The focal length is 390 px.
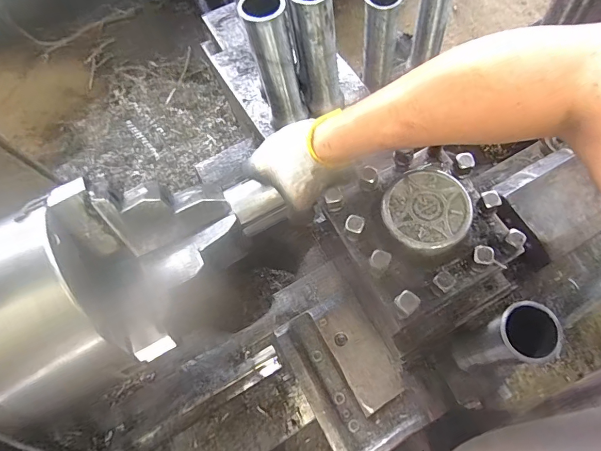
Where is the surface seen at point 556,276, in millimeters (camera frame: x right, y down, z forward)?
(359, 72, 504)

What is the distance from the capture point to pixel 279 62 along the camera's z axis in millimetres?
491

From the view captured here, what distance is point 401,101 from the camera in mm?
295

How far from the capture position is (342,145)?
0.340m

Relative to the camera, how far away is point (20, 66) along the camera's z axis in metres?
2.120

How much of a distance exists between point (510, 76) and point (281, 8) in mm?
289

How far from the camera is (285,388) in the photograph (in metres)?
0.606

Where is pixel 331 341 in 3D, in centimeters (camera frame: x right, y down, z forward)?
(4.4, 15.4, 52.2)

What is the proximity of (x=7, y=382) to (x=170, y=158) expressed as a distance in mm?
716

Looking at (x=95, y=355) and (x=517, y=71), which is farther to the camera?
(x=95, y=355)

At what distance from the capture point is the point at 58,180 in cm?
94.6

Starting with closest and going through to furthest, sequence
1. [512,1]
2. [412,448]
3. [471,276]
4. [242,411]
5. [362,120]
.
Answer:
[362,120] → [471,276] → [242,411] → [412,448] → [512,1]

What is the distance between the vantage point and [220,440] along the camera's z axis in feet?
1.943

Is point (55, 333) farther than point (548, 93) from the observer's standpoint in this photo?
Yes

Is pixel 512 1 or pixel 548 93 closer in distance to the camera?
pixel 548 93

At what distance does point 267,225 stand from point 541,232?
32.6cm

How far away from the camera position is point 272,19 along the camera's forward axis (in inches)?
17.25

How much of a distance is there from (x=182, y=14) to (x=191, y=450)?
2.023m

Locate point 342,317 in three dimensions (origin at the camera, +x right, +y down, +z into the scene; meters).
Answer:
(0.061, 0.124, 0.530)

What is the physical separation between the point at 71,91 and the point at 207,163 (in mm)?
1666

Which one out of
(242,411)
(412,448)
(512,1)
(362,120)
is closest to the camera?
(362,120)

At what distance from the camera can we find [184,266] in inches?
16.43

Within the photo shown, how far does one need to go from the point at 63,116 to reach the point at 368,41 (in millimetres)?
1941
